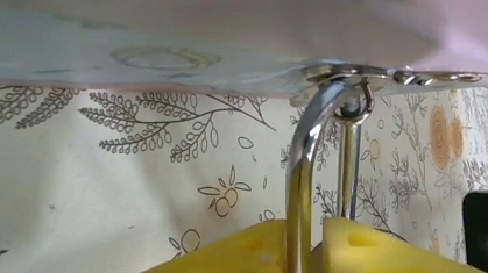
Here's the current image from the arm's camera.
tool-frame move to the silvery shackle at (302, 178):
left 1 mm, up 19 mm, back 3 mm
